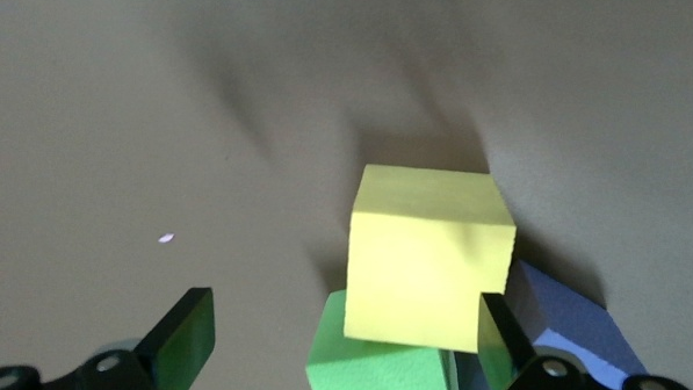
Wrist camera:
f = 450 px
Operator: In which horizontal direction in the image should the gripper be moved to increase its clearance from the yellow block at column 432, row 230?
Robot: left
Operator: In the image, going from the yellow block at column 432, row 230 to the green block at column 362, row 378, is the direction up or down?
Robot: down
